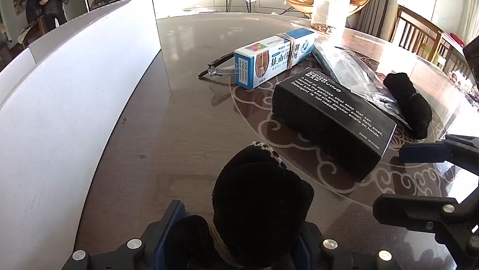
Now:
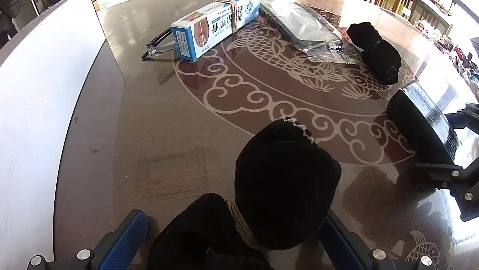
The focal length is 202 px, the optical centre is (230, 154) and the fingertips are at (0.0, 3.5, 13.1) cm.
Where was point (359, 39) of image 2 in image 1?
[395, 89]
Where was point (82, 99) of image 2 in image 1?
[132, 102]
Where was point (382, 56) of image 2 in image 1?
[415, 110]
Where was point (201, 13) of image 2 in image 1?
[263, 45]
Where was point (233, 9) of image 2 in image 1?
[291, 46]
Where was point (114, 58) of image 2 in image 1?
[165, 69]
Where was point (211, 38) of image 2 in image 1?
[269, 71]
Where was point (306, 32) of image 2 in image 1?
[351, 78]
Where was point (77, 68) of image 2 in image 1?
[133, 70]
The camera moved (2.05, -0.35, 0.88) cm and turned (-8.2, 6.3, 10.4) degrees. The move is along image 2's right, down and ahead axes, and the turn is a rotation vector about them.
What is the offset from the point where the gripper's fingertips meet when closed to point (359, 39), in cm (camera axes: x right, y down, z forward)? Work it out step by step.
Same point in image 1: (395, 89)
Lens distortion: too large to triangulate
Estimated depth ≈ 18.8 cm
Right of the camera ≈ 16.7 cm
Down from the camera ≈ -14.8 cm
Offset = (right, down, depth) − fingertips = (16.7, -14.8, 18.8) − (0.0, 3.5, 13.1) = (16.7, -18.3, 5.7) cm
Between the fingers? no
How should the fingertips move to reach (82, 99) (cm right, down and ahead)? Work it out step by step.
Same point in image 1: (132, 102)
Lens distortion: too large to triangulate
Estimated depth ≈ 17.0 cm
Right of the camera ≈ -16.1 cm
Down from the camera ≈ -6.0 cm
Offset = (right, down, depth) − fingertips = (-16.1, -6.0, 17.0) − (0.0, 3.5, 13.1) = (-16.1, -9.5, 3.9) cm
Between the fingers? no
